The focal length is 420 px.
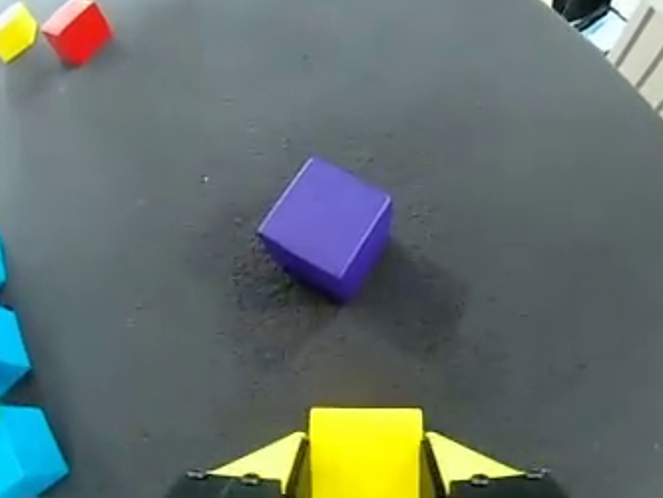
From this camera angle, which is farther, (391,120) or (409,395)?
(391,120)

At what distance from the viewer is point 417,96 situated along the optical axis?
0.17 metres

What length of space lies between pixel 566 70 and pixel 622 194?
0.07 meters

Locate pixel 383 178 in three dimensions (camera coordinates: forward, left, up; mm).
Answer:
(162, -20, 28)

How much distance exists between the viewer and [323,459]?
98 millimetres

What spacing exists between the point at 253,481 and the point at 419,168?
127 millimetres

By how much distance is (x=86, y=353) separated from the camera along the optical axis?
14.7 cm

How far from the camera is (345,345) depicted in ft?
0.46

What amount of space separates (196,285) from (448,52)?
0.16 m

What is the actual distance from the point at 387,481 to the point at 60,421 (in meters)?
0.14

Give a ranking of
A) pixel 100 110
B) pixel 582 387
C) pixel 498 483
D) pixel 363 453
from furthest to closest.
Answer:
pixel 100 110, pixel 582 387, pixel 363 453, pixel 498 483

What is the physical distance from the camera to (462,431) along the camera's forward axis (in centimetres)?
12.7

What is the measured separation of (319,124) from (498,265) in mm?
93

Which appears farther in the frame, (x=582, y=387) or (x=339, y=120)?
(x=339, y=120)

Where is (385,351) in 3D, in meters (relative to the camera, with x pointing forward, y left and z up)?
(0.139, -0.018, -0.035)

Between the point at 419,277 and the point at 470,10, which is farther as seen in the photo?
the point at 470,10

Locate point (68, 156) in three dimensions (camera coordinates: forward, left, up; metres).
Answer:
(0.184, 0.137, 0.050)

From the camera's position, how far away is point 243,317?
0.15m

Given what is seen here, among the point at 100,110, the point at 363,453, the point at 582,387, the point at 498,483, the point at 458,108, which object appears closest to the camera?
the point at 498,483

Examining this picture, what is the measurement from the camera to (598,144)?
0.16 meters

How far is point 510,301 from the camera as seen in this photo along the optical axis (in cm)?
14.1

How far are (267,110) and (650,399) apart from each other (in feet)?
0.66

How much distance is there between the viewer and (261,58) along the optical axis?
7.53 inches
